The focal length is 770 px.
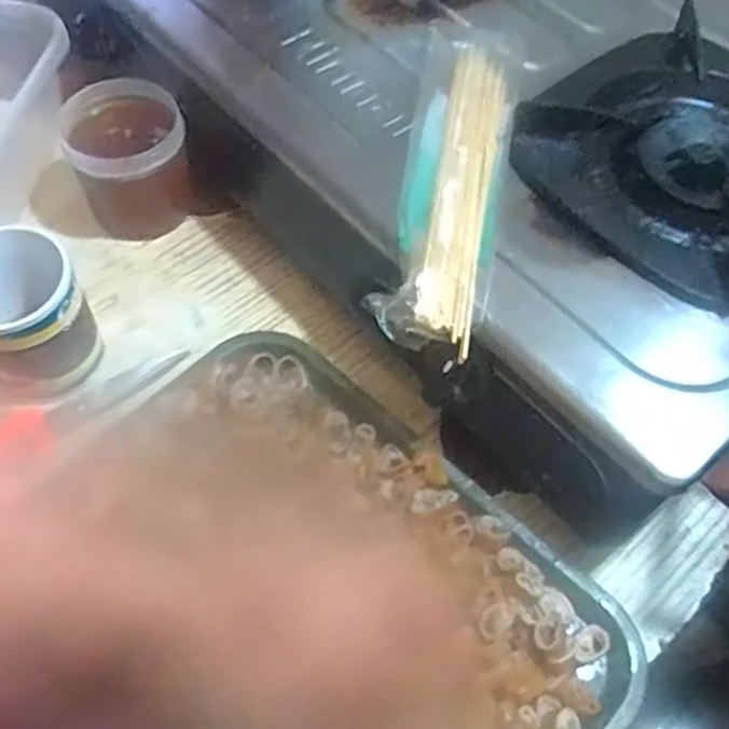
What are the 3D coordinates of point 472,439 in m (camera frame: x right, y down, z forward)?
(0.073, 0.051, 0.522)

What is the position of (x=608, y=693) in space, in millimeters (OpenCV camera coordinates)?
(139, 188, 441)

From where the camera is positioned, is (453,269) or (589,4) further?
(589,4)

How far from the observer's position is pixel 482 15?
0.582 meters

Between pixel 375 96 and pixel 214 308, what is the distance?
0.645 feet

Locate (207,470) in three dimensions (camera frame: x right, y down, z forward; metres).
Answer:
(-0.097, 0.065, 0.476)

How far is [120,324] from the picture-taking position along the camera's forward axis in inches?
22.84

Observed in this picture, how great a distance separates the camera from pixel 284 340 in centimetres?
55.2

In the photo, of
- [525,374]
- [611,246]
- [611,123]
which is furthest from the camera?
[611,123]

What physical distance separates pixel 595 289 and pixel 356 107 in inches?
8.33

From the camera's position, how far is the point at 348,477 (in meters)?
0.498

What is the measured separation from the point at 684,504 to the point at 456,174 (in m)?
0.265

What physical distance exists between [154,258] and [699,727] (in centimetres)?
50.4

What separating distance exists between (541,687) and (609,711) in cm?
4.3

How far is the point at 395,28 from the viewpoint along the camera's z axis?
1.914 ft

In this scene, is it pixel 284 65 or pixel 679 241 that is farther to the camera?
pixel 284 65

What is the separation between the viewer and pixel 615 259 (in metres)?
0.476

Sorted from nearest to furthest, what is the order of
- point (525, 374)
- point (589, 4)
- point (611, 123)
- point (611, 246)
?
point (525, 374) → point (611, 246) → point (611, 123) → point (589, 4)

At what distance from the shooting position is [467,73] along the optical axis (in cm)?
53.8

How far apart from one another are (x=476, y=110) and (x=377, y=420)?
0.714 feet

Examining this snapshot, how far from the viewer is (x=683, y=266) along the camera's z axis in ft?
1.558

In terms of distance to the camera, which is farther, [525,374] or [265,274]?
[265,274]

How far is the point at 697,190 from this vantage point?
50.7cm
